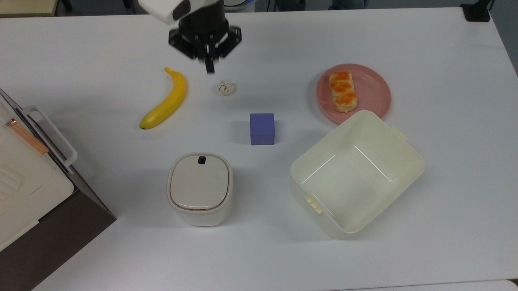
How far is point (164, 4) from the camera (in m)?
0.483
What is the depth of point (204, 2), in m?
0.515
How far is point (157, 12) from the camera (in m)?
0.487
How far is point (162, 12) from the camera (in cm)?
48.2
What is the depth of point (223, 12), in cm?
57.4
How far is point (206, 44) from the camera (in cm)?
62.8
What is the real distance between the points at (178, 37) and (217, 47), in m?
0.074
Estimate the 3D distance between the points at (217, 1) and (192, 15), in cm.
4.3
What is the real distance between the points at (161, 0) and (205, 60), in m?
0.186
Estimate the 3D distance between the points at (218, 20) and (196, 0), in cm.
7.0
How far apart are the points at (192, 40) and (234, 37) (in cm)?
7.1
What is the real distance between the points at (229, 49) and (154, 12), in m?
0.175
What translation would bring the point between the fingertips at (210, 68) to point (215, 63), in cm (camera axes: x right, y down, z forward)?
1.2, -0.5, -2.2
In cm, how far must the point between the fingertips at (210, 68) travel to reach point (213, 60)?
3.2
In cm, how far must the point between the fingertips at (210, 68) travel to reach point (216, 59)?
3.7
